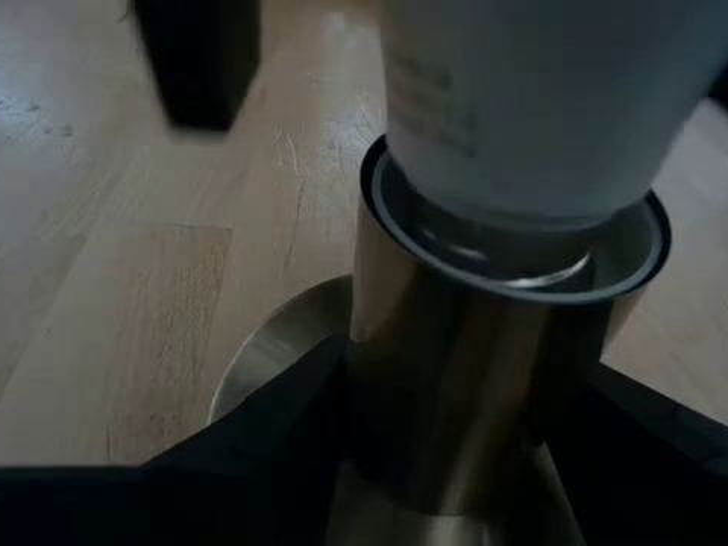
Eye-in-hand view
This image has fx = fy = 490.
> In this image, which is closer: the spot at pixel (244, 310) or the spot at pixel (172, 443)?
The spot at pixel (172, 443).
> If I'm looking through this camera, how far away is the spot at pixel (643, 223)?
0.064 meters.
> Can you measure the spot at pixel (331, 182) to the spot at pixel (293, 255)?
0.045 meters.
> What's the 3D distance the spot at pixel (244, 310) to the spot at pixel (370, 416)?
0.071 meters.
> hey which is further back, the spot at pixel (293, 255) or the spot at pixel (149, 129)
The spot at pixel (149, 129).
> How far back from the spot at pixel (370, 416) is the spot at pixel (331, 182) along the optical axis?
0.108 meters.
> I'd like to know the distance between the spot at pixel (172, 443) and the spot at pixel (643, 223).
0.109 meters.
